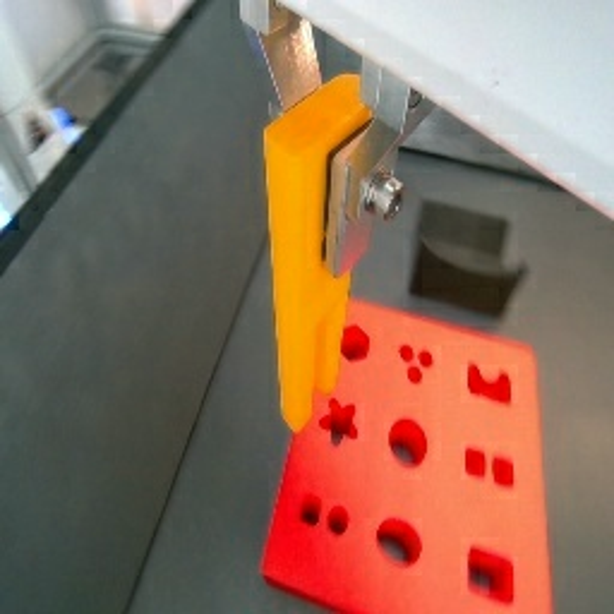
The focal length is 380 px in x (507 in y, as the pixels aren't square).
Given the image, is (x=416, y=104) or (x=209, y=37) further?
(x=209, y=37)

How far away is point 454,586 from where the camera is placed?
0.987 feet

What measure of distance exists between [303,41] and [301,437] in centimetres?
28.5

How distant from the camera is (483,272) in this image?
0.438m

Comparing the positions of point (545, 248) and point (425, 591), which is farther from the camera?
point (545, 248)

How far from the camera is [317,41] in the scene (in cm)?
63.7

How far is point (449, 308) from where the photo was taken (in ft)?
1.590

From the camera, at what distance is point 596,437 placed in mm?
403

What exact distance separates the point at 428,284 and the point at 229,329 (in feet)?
0.837

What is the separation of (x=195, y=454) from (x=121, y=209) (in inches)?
8.30

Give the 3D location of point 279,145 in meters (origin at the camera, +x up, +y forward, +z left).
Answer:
(0.038, 0.116, 0.006)

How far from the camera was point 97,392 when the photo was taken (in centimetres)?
34.9

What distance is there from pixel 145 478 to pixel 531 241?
0.549m

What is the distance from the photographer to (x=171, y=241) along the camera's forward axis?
0.430 meters

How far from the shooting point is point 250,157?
54.3 cm

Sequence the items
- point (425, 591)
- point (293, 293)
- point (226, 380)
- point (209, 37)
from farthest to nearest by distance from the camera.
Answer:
1. point (209, 37)
2. point (226, 380)
3. point (425, 591)
4. point (293, 293)

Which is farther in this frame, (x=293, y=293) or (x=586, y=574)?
(x=586, y=574)

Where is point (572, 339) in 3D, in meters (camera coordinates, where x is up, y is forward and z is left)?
(-0.028, 0.459, -0.336)

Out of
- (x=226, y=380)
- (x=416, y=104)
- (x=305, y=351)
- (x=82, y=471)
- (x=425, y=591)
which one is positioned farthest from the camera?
(x=226, y=380)

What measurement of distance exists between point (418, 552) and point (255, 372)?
22.5cm

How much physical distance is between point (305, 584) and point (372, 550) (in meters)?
0.060

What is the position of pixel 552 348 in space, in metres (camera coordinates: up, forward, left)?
(-0.036, 0.454, -0.309)

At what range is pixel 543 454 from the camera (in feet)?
1.301
